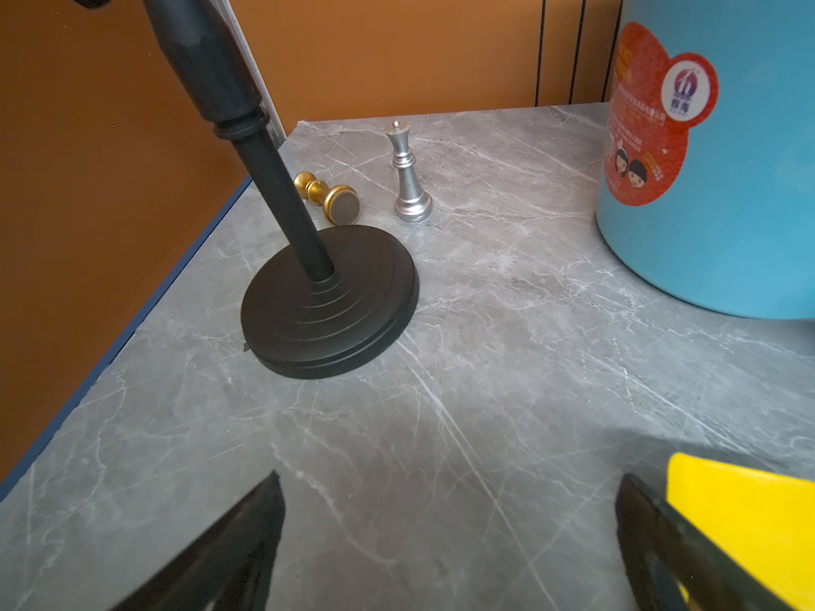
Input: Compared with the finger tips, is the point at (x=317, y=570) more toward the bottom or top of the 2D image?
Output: Bottom
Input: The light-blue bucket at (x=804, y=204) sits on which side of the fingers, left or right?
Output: Right
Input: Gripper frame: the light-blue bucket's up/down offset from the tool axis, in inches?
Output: Up by 2.3 inches
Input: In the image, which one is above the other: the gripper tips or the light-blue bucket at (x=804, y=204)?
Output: The light-blue bucket at (x=804, y=204)
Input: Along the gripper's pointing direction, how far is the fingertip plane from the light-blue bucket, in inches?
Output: 2.8 inches
